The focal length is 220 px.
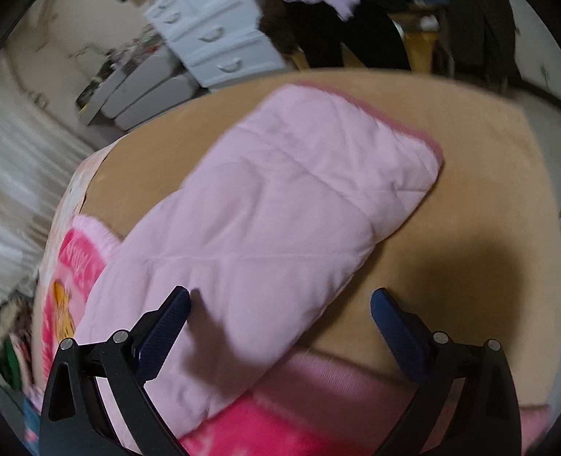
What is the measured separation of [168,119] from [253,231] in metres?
0.292

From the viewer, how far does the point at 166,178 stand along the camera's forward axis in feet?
0.652

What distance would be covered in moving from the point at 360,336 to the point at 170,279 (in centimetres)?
11.2

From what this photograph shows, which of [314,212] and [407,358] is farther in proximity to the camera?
[314,212]

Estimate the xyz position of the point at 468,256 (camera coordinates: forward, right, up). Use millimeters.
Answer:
(91, 104, -16)

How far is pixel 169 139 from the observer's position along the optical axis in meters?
0.245

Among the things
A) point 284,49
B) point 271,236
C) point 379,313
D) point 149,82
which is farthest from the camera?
point 149,82

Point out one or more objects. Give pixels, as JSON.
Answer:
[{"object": "white drawers", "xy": [213, 36]}]

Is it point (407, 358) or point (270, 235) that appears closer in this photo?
point (407, 358)

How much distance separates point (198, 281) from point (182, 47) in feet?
3.938

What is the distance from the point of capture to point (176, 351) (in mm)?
101

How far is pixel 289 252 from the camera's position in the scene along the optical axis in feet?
0.345

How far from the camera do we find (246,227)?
0.385 feet

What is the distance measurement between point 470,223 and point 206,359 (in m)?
0.167

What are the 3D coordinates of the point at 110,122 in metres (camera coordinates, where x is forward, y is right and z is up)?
(1.809, -1.982, 1.221)

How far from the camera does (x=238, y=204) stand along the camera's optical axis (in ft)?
0.403

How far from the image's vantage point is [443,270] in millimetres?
95

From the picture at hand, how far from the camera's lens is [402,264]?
106 millimetres
